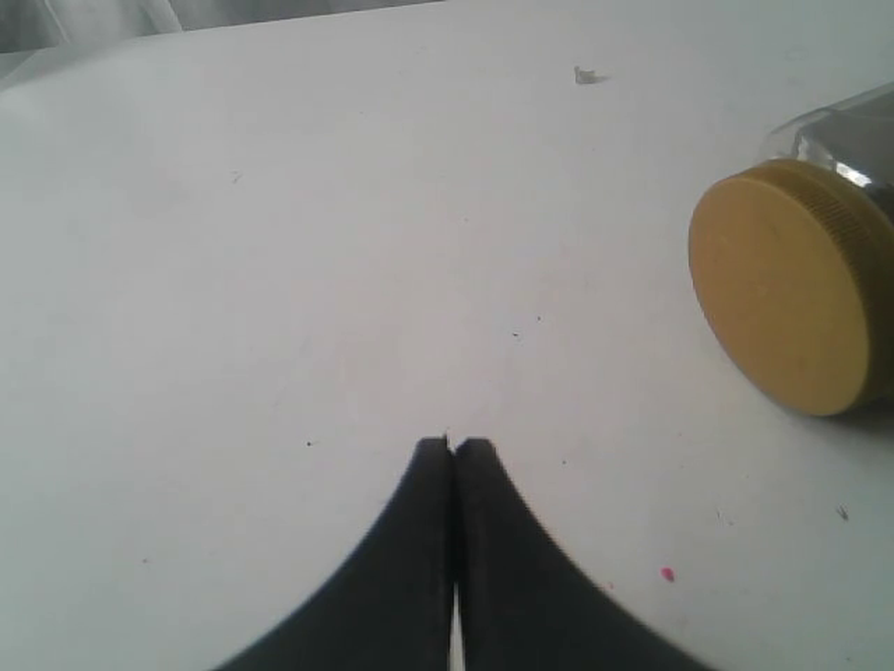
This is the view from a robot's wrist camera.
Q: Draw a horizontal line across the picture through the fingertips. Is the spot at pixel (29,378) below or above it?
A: Above
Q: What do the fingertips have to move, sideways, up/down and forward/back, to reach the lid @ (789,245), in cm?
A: Right by 11.1 cm, up by 1.1 cm and forward by 11.7 cm
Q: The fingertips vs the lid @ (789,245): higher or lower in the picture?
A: Lower
